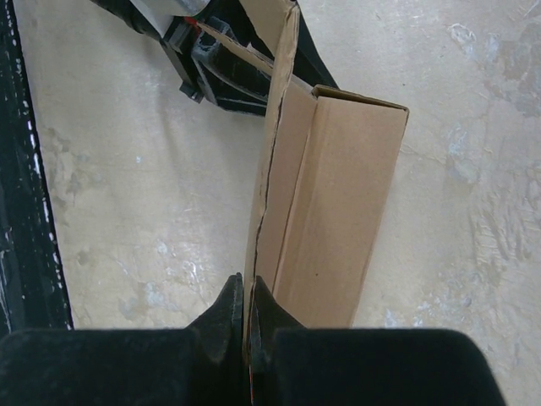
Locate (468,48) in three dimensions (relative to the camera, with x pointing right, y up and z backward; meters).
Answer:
(0.149, 0.116, -0.284)

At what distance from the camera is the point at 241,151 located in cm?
30.9

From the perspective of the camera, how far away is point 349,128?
0.666ft

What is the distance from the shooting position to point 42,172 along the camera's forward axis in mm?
333

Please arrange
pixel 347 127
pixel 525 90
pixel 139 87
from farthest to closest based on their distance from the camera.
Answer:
pixel 139 87
pixel 525 90
pixel 347 127

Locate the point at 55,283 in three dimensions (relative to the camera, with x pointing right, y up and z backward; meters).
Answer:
(-0.204, -0.077, -0.335)

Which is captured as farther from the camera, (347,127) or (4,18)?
(4,18)

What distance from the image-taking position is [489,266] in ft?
0.948

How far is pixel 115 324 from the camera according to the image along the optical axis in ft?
1.087

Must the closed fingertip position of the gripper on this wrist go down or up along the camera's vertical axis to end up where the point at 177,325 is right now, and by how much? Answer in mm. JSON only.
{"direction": "down", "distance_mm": 81}

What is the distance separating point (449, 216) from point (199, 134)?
8.35 inches

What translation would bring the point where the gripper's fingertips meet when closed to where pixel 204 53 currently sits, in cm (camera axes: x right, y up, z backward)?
(-2.4, 10.4, -3.9)

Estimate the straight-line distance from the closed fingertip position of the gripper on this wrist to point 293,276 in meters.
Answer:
0.063

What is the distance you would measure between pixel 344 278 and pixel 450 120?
16.3 centimetres

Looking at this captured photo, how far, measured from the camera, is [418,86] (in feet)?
0.950

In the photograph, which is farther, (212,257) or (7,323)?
(7,323)

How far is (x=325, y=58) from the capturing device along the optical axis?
11.70 inches

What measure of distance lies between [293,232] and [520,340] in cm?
21.7

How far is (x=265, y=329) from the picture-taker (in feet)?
0.284

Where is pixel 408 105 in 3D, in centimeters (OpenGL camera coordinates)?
(10.7, 7.6, -29.1)

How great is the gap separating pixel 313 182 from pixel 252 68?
0.075 meters

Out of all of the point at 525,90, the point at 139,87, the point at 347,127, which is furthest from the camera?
the point at 139,87

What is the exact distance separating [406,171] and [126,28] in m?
0.268

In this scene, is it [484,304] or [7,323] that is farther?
[7,323]

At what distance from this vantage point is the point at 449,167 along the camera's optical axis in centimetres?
28.9

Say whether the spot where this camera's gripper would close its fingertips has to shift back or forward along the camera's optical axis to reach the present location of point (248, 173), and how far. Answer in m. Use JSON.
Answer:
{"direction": "forward", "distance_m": 0.162}

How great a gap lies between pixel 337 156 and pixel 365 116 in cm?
2.6
